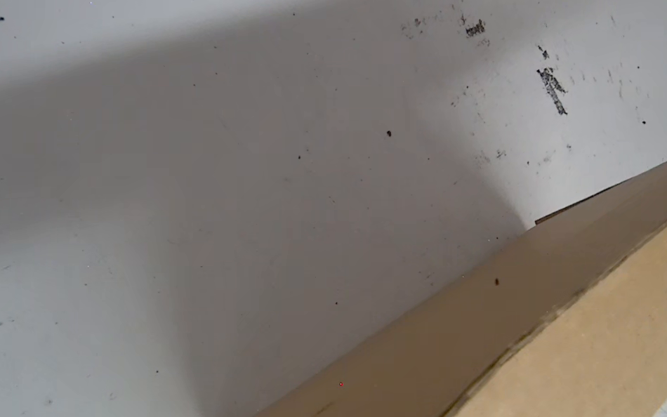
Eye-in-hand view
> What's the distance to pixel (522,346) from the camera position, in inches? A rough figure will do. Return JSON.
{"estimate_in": 5}
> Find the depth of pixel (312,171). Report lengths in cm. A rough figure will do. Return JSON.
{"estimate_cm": 33}
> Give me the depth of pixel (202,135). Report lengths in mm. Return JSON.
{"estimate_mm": 312}
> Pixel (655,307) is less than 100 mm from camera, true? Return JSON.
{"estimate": false}
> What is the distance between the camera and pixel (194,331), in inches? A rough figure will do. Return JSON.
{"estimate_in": 11}
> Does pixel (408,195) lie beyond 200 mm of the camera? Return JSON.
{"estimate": true}
